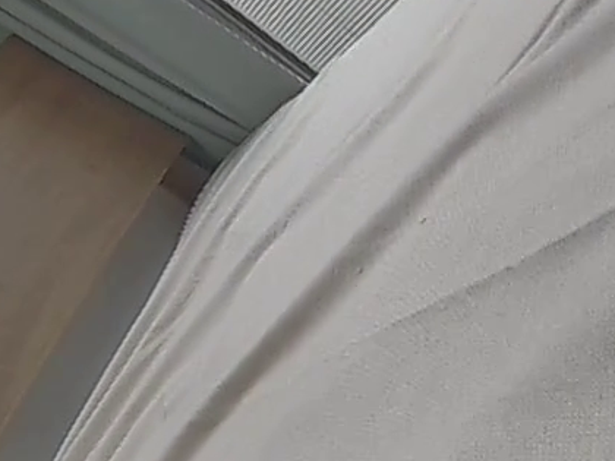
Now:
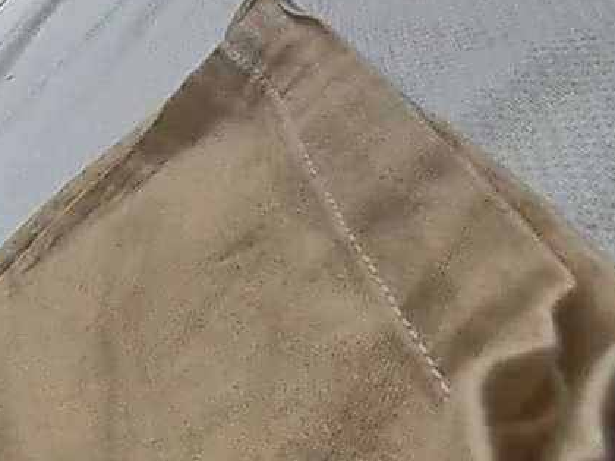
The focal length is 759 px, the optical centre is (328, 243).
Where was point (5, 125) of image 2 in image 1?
[434, 316]
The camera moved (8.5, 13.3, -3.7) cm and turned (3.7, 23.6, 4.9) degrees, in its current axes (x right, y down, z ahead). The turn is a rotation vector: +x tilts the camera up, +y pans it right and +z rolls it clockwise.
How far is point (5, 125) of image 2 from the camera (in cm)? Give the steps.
Same point in image 1: (434, 316)
Lens distortion: too large to triangulate
Depth ≈ 41.5 cm
